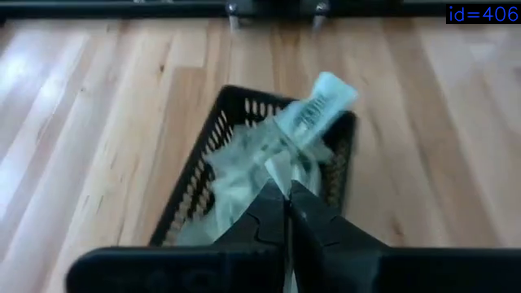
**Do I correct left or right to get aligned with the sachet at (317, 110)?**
right

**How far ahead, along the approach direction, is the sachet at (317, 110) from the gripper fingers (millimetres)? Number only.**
105

